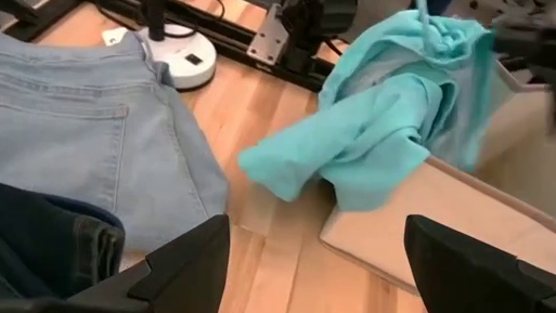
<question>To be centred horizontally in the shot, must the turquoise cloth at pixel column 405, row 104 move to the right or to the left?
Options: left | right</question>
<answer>left</answer>
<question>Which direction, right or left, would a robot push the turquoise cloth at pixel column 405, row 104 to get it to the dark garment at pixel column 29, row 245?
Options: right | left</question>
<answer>left</answer>
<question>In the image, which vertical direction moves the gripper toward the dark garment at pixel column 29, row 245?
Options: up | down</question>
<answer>down</answer>
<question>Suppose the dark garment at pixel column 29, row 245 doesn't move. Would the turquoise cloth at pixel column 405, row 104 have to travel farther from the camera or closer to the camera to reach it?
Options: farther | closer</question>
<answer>closer</answer>
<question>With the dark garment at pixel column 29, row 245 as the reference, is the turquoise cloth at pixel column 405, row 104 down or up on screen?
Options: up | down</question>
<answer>up</answer>
